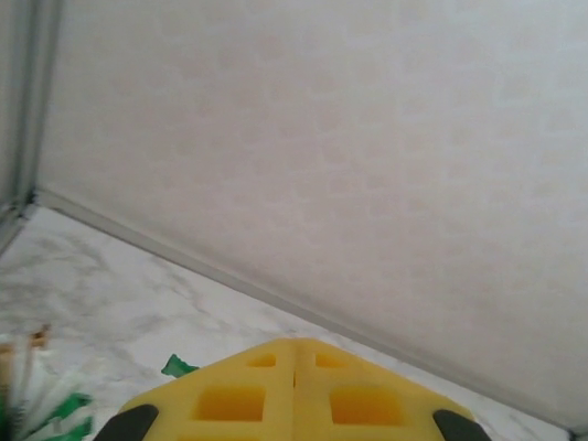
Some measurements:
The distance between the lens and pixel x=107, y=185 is 63 centimeters.
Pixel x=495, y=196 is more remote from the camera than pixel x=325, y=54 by 9 centimeters.
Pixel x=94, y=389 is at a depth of 51 centimeters.
